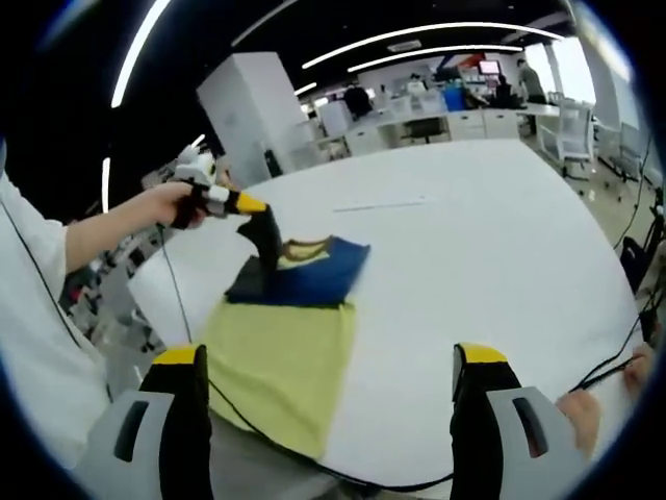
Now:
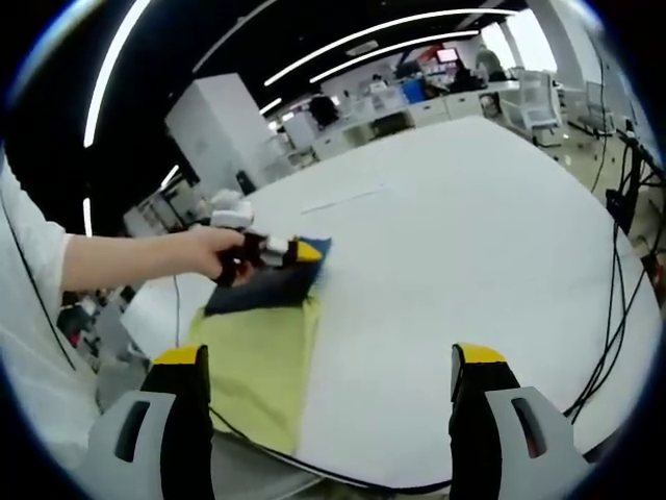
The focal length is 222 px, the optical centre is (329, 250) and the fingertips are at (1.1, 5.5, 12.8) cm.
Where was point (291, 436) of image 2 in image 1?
[320, 440]
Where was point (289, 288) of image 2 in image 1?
[323, 289]
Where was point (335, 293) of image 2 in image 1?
[371, 300]
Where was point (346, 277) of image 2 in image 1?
[380, 284]
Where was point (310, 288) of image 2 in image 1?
[347, 294]
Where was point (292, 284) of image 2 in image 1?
[327, 287]
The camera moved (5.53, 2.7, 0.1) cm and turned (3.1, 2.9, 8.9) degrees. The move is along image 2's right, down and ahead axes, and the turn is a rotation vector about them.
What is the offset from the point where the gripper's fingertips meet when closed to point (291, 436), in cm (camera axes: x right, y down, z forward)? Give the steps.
Match in image 1: (320, 440)
Lens distortion: too large to triangulate
Estimated depth: about 17.5 cm
Right of the camera: about -4.1 cm
Down from the camera: about 20.2 cm
Offset = (right, down, depth) - fingertips = (-4.1, 20.2, 17.5) - (1.1, 5.5, 12.8) = (-5.2, 14.7, 4.7) cm
Between the fingers? no
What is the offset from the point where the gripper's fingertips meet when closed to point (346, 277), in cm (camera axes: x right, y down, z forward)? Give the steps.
Match in image 1: (380, 284)
Lens distortion: too large to triangulate
Estimated depth: about 35.3 cm
Right of the camera = (x - centre x) * depth / focal length = (346 - 329) * 35.3 / 222 = 2.7 cm
Down from the camera = (y - centre y) * depth / focal length = (277 - 250) * 35.3 / 222 = 4.3 cm
Offset = (right, down, depth) - fingertips = (2.7, 4.3, 35.3) - (1.1, 5.5, 12.8) = (1.6, -1.2, 22.5) cm
Between the fingers? no
